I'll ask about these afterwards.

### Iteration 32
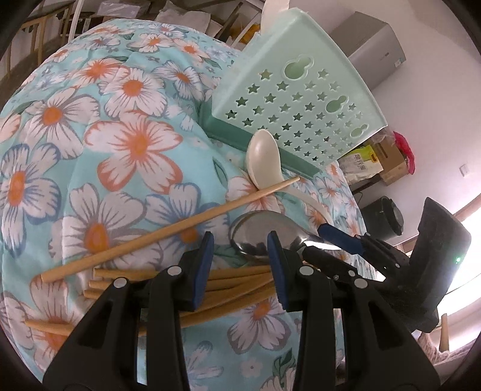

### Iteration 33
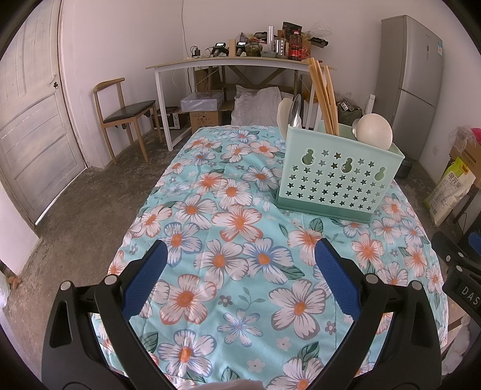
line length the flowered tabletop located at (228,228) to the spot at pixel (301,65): 100.2 cm
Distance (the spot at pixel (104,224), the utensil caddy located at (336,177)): 115.2 cm
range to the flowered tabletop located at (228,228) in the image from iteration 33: 26.6 cm
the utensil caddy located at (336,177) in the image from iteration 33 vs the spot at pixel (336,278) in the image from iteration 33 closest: the spot at pixel (336,278) in the image from iteration 33
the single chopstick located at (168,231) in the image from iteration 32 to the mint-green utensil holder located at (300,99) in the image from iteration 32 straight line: 15.7 cm
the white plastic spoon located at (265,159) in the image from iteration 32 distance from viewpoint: 16.8 cm
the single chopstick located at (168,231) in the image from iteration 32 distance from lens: 10.1 cm
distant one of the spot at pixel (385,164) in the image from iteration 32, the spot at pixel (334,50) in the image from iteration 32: the spot at pixel (385,164) in the image from iteration 32
